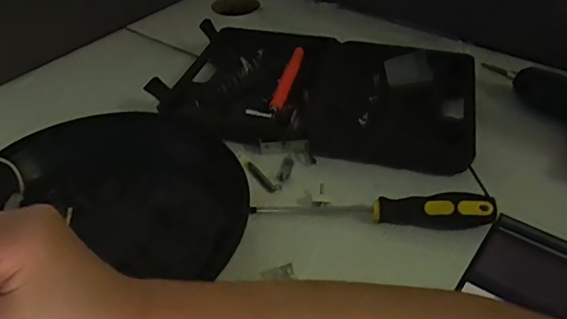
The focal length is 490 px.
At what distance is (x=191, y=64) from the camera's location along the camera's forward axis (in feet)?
2.097

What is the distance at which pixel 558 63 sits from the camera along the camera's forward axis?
63.3 centimetres

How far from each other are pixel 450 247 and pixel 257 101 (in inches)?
10.25

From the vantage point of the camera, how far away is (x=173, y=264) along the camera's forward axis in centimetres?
41.4

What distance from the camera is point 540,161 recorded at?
53.8 centimetres

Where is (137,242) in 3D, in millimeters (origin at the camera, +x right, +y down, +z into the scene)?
(-131, 74, 439)

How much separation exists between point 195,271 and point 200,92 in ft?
0.804

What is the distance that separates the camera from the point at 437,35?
69.7cm

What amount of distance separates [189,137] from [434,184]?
9.64 inches

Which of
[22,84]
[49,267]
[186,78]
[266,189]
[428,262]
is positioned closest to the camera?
[49,267]

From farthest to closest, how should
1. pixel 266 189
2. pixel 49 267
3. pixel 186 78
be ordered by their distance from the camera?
pixel 186 78
pixel 266 189
pixel 49 267

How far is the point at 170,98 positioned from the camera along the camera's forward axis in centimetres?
55.4

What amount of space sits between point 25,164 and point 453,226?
1.244 ft

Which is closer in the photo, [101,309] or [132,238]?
[101,309]

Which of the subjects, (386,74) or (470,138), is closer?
(470,138)

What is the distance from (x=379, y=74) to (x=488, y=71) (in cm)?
13.1

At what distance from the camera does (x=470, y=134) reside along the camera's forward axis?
50.9cm

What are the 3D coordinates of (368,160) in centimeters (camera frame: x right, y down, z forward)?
(8.9, 0.1, 52.0)

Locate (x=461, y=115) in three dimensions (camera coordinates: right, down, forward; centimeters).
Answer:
(19.0, -4.7, 52.5)

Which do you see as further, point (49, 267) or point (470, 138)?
point (470, 138)

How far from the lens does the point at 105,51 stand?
2.330ft

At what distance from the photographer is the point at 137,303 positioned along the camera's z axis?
251mm
